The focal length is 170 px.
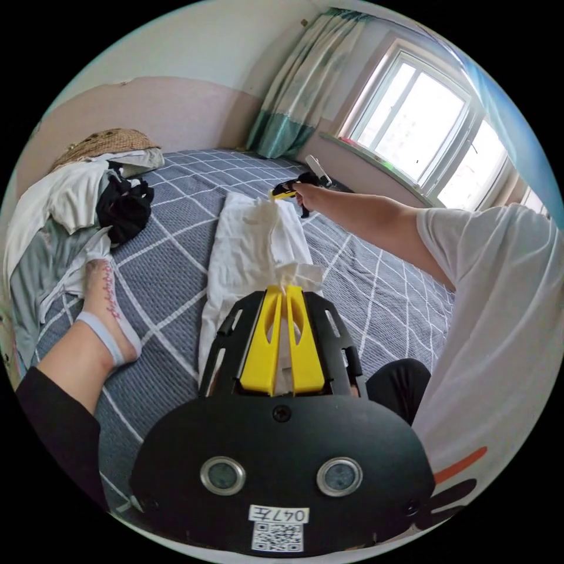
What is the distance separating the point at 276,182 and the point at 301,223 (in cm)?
47.2

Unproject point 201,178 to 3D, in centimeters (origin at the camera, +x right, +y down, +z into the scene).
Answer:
(-40.2, -52.6, 64.4)

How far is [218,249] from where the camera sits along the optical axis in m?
0.399

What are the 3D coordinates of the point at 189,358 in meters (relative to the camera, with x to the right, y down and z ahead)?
(-0.175, 0.132, 0.258)

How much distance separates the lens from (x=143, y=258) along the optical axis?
0.317 metres

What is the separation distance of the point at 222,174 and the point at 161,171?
0.341 meters

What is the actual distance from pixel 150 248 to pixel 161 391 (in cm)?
34.2

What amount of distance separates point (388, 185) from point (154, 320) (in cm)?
182.2

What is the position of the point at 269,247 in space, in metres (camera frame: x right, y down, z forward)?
(-0.046, -0.123, 0.495)

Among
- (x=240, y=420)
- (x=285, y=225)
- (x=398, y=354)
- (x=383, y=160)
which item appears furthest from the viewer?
(x=383, y=160)

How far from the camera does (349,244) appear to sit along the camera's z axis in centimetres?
74.1

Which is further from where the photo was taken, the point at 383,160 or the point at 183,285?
the point at 383,160

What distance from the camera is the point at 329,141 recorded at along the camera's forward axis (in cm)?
116.9

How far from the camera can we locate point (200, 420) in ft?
0.135

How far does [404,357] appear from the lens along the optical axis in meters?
0.443

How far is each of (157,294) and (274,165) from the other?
139.2 cm

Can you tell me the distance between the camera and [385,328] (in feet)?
1.614

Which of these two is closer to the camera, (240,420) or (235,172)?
(240,420)

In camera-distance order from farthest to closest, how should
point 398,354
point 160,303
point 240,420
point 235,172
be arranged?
point 235,172
point 398,354
point 160,303
point 240,420

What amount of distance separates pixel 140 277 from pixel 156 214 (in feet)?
0.823

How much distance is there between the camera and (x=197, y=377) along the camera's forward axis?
24.5cm

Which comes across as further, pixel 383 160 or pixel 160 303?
pixel 383 160

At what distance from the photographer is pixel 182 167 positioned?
67.0cm
